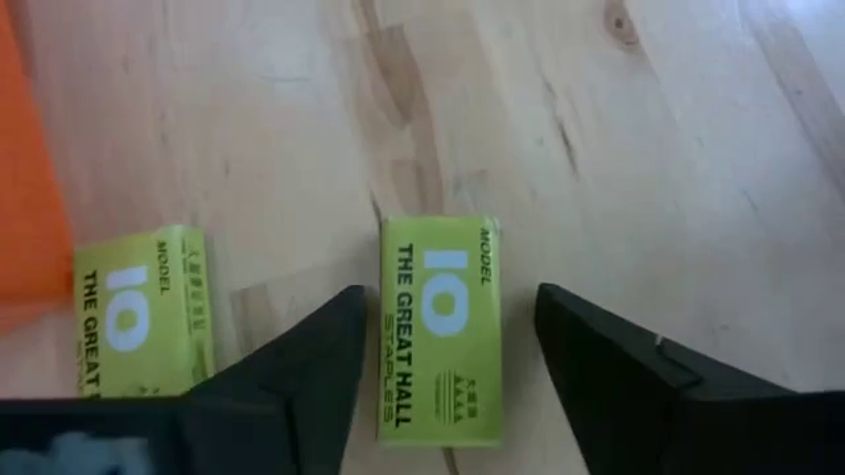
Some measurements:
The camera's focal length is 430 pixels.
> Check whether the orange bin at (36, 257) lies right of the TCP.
No.
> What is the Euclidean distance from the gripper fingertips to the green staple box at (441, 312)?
Around 1.3 cm.
